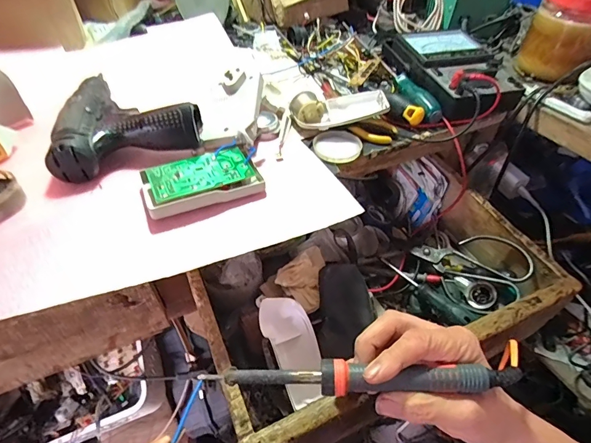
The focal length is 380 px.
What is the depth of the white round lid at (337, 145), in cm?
44.9
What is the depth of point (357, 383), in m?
0.270
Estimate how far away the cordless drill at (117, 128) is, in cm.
43.3
